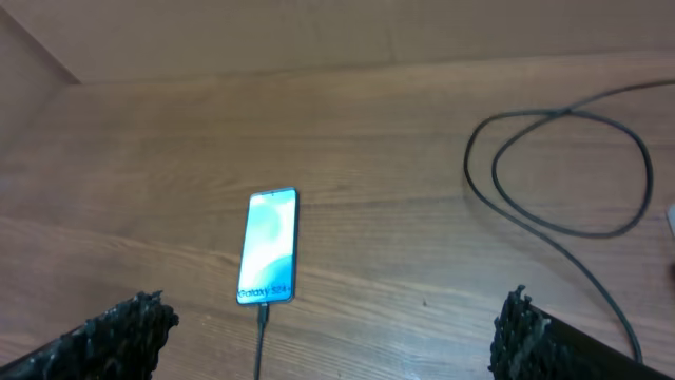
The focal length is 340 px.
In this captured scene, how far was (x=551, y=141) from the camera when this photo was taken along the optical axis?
0.432 metres

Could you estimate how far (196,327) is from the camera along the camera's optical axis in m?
0.424

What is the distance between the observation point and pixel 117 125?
0.736 metres

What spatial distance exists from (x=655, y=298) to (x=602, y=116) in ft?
0.754

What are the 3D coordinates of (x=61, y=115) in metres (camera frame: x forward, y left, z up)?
(0.831, 0.669, 0.178)

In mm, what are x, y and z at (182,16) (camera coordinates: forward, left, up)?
(630, 281, 319)

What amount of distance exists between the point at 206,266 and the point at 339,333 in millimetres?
211

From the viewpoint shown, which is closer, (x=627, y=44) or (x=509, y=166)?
(x=509, y=166)

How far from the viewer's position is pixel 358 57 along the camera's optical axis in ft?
1.990

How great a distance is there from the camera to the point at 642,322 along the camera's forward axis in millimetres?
307

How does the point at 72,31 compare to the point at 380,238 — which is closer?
the point at 380,238

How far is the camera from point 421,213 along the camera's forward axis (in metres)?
0.426

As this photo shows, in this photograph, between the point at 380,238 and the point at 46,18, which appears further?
the point at 46,18

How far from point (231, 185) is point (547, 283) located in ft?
1.443

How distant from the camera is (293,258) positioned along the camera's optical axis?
433mm

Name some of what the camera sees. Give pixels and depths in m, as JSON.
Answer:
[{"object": "phone", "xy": [269, 245], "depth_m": 0.451}]

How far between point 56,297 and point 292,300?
0.388m

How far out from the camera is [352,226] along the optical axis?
0.442m
